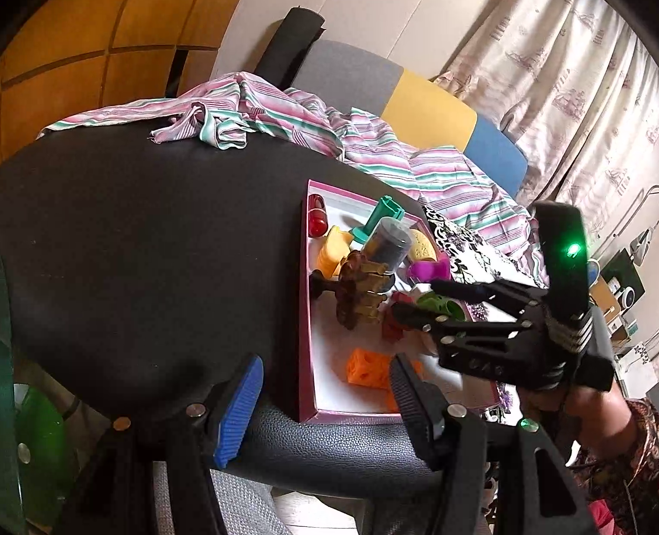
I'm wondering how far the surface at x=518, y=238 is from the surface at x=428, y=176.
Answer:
363 mm
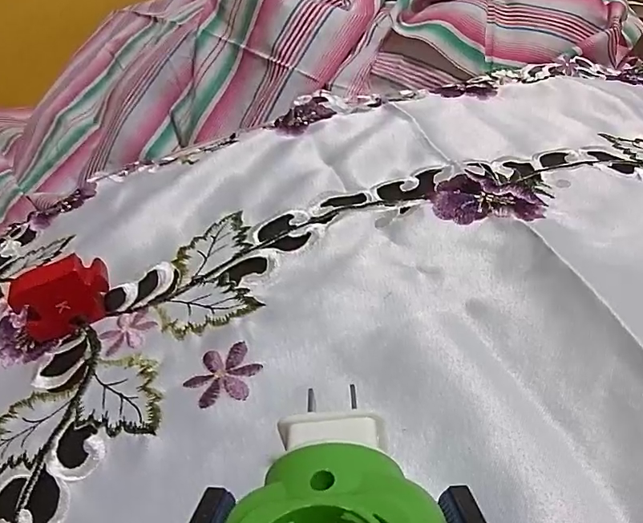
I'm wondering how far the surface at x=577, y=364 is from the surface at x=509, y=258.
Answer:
60 mm
